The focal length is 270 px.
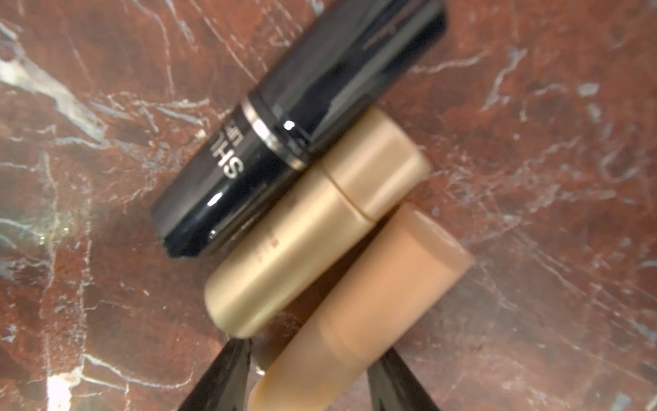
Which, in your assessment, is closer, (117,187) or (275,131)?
(275,131)

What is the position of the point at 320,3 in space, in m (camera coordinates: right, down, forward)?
(-0.002, -0.045, 0.063)

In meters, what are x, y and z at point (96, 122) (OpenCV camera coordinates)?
(-0.066, -0.022, 0.071)

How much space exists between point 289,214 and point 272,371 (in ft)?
0.162

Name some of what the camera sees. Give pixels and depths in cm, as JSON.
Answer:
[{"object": "table", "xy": [52, 160], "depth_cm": 7.4}, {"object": "peach lipstick", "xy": [359, 315], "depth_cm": 7.3}, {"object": "gold lipstick", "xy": [314, 224], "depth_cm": 6.3}, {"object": "black lipstick", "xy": [301, 104], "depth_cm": 5.4}]

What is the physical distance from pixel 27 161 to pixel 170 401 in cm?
9.8

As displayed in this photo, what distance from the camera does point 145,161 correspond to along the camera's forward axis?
7.5 cm

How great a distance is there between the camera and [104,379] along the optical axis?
106 millimetres

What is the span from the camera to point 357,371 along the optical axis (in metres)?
0.078

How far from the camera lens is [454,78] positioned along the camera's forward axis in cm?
6.9

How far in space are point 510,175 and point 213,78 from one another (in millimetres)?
83

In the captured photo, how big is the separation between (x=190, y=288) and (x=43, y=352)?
7.2 cm

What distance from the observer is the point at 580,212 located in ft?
0.270

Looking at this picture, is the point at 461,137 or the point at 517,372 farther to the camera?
the point at 517,372

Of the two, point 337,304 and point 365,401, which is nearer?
point 337,304

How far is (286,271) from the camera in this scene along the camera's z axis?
2.63 inches

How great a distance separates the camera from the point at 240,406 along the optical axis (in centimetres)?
8.7

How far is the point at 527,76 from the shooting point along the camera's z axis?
2.73 inches
